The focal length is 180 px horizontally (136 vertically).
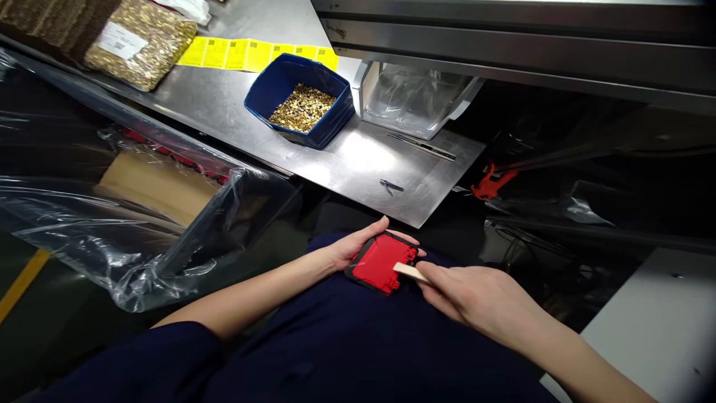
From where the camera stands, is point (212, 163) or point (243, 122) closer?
point (212, 163)

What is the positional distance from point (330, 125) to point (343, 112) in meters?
0.045

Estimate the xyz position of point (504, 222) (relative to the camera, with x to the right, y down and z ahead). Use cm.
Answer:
(75.9, 15.0, 96.4)

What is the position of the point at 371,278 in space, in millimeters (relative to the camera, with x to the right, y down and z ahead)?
(9, 141, 246)

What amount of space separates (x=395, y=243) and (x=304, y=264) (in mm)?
144

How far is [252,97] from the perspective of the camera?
1.060 ft

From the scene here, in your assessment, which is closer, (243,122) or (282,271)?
(282,271)

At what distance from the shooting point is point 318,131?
0.326 meters

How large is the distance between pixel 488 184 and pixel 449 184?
14.8 centimetres

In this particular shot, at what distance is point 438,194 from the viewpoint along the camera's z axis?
39.1 cm

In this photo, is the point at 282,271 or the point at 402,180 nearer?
the point at 282,271

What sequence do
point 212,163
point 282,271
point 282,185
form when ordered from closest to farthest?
point 282,271
point 212,163
point 282,185

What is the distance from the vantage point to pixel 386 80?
1.216ft

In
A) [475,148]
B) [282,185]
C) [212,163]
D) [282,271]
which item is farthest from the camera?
[282,185]

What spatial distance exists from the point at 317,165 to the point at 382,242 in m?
0.269

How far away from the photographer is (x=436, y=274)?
8.01 inches

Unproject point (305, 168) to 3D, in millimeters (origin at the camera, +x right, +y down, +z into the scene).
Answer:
(-135, -98, 402)

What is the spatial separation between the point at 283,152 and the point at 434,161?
0.343 metres

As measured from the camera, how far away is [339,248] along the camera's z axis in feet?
0.898

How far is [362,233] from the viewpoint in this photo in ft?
0.865

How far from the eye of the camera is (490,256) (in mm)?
992

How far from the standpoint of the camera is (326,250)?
0.280 m

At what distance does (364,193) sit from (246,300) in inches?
11.76
